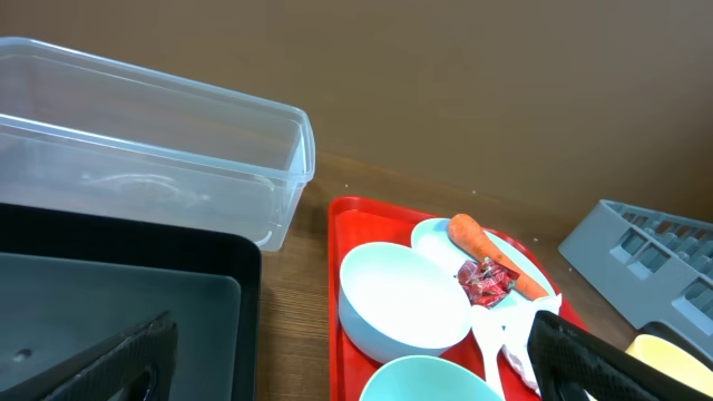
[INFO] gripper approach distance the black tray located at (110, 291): 14 centimetres
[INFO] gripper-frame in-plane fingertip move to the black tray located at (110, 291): left by 18 centimetres, then down by 11 centimetres
